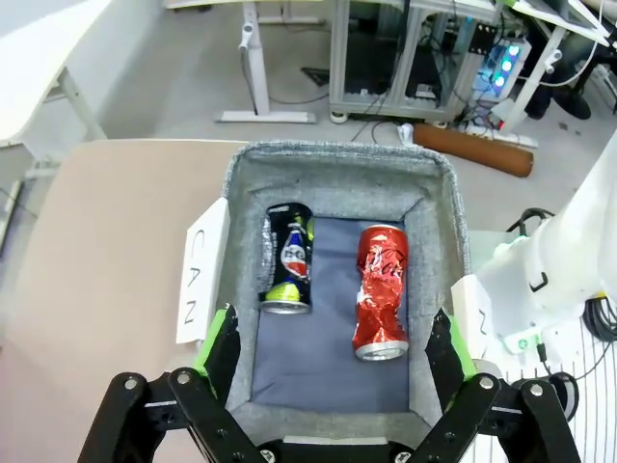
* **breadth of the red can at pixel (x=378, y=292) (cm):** 4.4
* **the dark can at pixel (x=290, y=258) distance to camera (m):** 0.349
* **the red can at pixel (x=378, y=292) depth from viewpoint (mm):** 331
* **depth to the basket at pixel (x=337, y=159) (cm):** 35.6
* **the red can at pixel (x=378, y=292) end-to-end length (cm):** 13.7
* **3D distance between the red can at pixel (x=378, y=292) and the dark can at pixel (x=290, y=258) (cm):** 9.3
